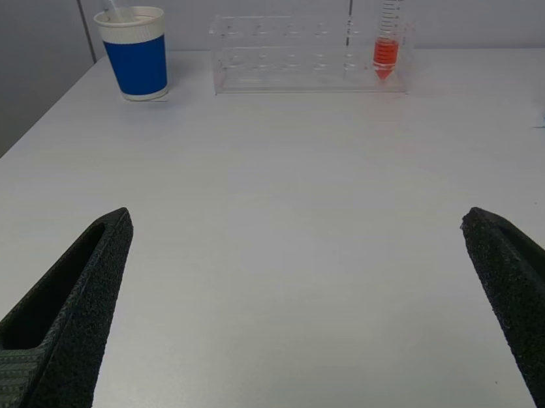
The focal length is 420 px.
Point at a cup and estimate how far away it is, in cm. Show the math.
Position in the image: (134, 38)
Edge pixels: (107, 54), (164, 52)
Size in pixels = √((164 - 107)² + (54 - 52)²) = 57 px
Actual size ≈ 6.5 cm
Distance from the camera = focal length · actual size / size in pixels = 420 · 6.5 / 57 = 47.9 cm
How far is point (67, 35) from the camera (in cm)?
69.2
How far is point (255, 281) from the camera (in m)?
0.286
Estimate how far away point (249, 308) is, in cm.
26.8
